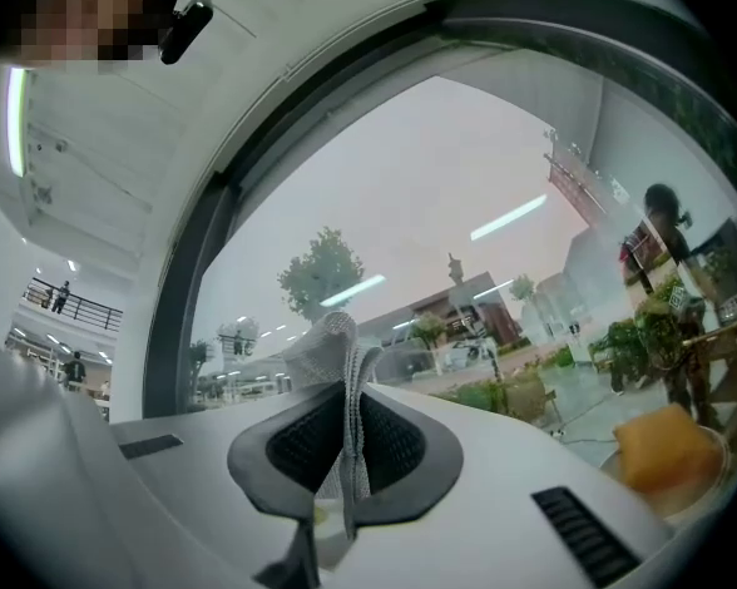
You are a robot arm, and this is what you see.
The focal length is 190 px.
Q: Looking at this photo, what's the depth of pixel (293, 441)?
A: 7.6 cm
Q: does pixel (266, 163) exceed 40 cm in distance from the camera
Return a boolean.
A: true
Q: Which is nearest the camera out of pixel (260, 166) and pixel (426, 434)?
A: pixel (426, 434)
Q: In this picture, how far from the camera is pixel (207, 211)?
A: 83.9 cm
